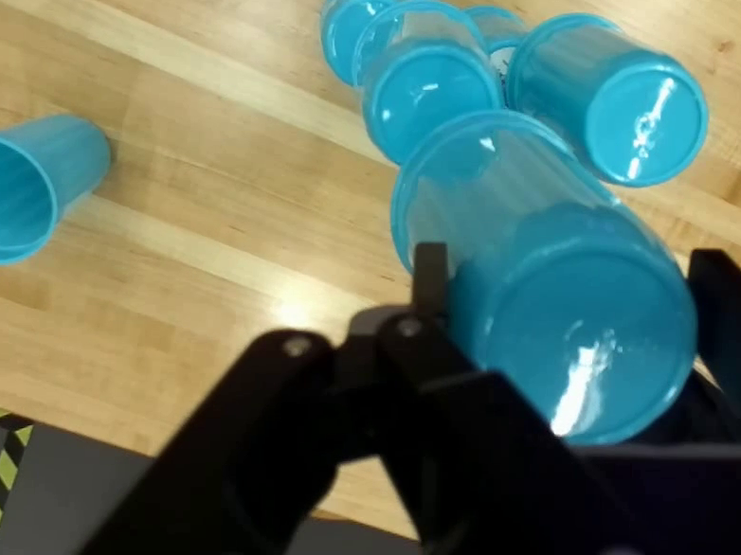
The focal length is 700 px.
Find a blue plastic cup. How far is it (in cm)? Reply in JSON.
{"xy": [4, 179], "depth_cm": 44.1}
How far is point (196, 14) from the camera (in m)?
0.47
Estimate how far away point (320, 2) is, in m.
0.47
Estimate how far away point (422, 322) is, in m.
0.12
